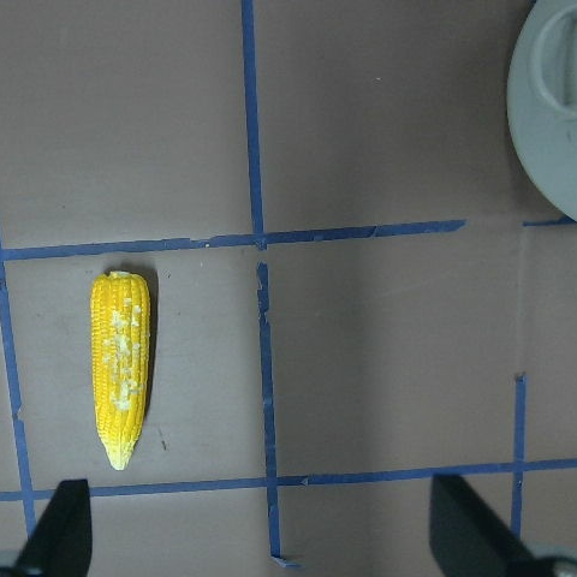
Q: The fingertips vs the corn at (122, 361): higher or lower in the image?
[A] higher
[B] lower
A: B
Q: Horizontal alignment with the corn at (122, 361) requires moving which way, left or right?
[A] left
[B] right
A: A
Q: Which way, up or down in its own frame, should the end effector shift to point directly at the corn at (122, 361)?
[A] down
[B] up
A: A
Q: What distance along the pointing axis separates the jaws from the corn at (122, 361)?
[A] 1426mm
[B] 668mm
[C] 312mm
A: C
